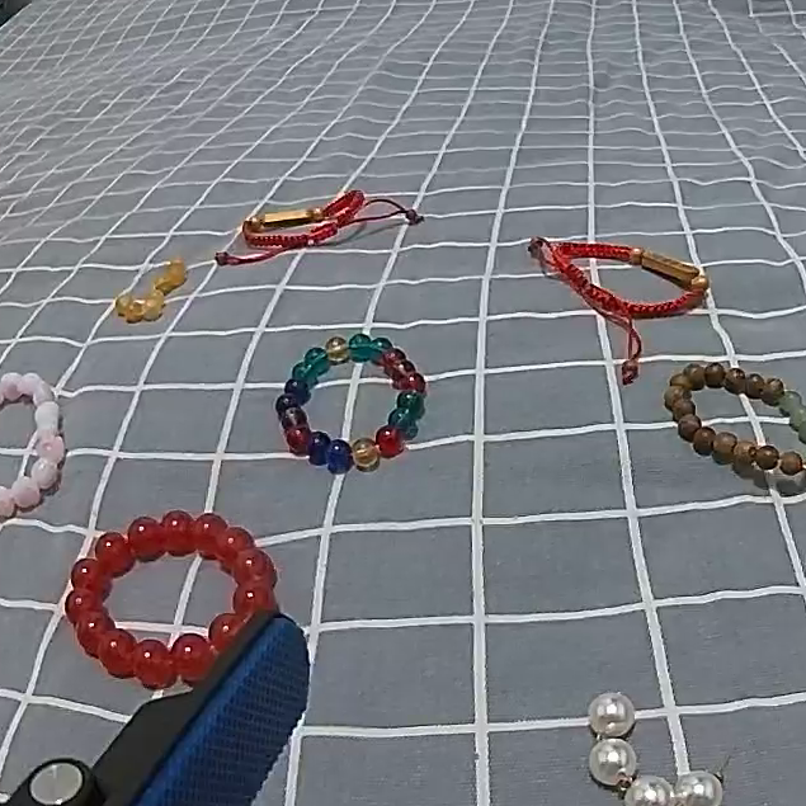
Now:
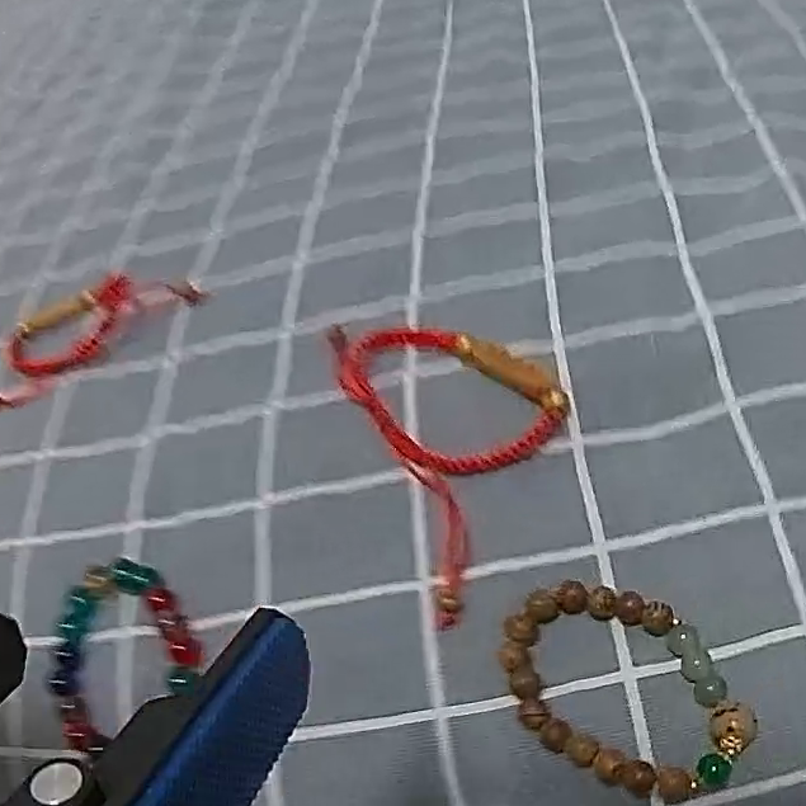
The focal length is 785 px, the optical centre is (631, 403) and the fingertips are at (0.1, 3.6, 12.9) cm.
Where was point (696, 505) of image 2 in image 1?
[794, 345]
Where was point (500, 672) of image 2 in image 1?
[664, 407]
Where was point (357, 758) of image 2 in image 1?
[558, 450]
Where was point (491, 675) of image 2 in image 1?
[658, 410]
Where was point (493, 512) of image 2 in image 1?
[657, 334]
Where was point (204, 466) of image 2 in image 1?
[430, 300]
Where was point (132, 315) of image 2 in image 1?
[362, 221]
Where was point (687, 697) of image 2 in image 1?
[793, 437]
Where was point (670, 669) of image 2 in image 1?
[782, 421]
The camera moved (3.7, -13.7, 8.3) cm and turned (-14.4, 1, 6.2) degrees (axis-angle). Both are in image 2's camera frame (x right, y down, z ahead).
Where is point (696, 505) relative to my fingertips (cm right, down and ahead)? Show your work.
Same point in image 1: (794, 345)
Lens distortion: small
Without the rotation = (794, 345) rotated by (14.4, -1, -6.2) degrees = (770, 121)
Parallax in y = 121 − 505 = -384 px
Pixels from centre = 121 − 403 = -282 px
Depth = (focal length × move down − pixels from centre × move ahead) / parallax = (785 × (-13.7) − (-282) × 8.3) / (-384) = (-10754.5 − (-2340.6)) / (-384) = -8413.9 / (-384) = 21.9 cm
Right of the camera = (x − centre x) × depth / focal length = (696 − 631) × 21.9 / 785 = 1.8 cm
Down from the camera = (y − centre y) × depth / focal length = (505 − 403) × 21.9 / 785 = 2.8 cm
From the fingertips = (right, down, depth) − fingertips = (1.8, 2.8, 21.9) − (0.1, 3.6, 12.9) = (1.7, -0.8, 9.0) cm
Is that point where the fingertips would close? no
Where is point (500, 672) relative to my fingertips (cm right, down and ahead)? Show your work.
Same point in image 1: (664, 407)
Lens distortion: small
Without the rotation = (664, 407) rotated by (14.4, -1, -6.2) degrees = (640, 203)
Parallax in y = 203 − 672 = -469 px
Pixels from centre = 203 − 403 = -200 px
Depth = (focal length × move down − pixels from centre × move ahead) / parallax = (785 × (-13.7) − (-200) × 8.3) / (-469) = (-10754.5 − (-1660)) / (-469) = -9094.5 / (-469) = 19.4 cm
Right of the camera ≈ -3.4 cm
Down from the camera ≈ 7.0 cm
From the fingertips = (right, down, depth) − fingertips = (-3.4, 7.0, 19.4) − (0.1, 3.6, 12.9) = (-3.5, 3.4, 6.5) cm
Is that point where the fingertips would close? no
